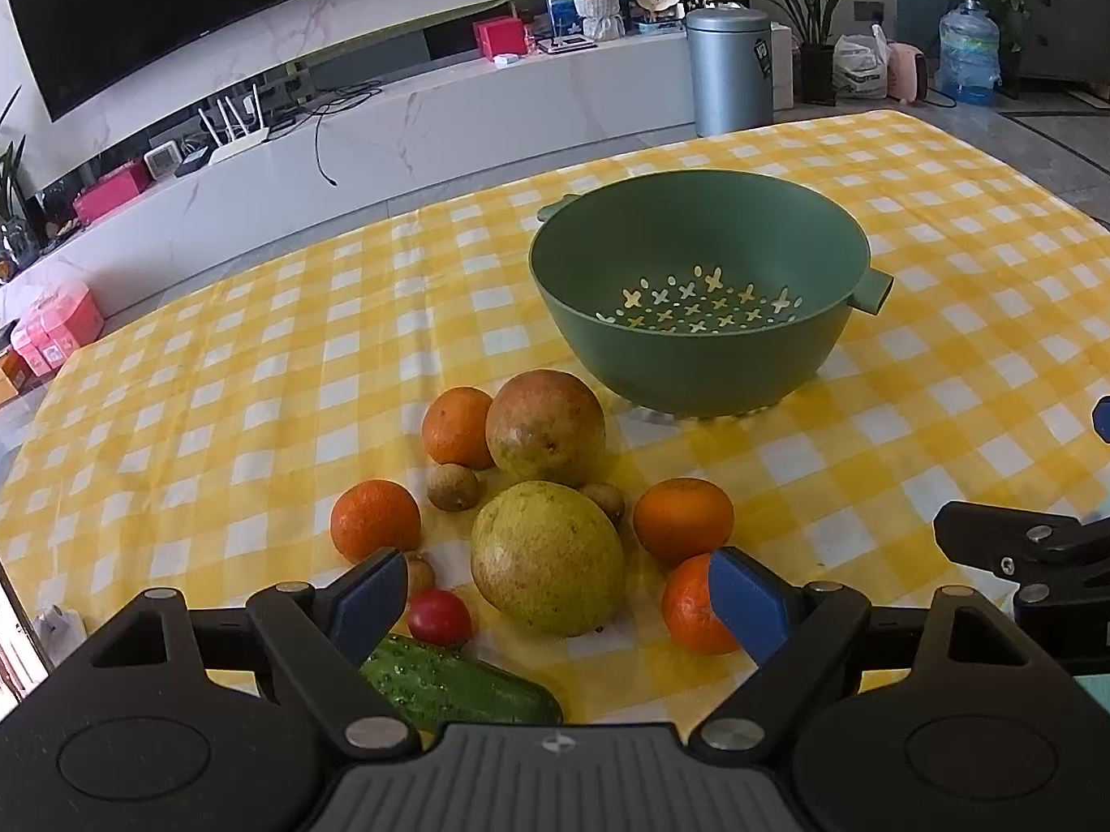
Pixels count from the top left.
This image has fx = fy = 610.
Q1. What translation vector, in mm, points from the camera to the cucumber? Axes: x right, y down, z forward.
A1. (-48, 106, 216)

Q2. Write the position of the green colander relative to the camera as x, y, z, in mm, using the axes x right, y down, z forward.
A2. (103, -89, 423)

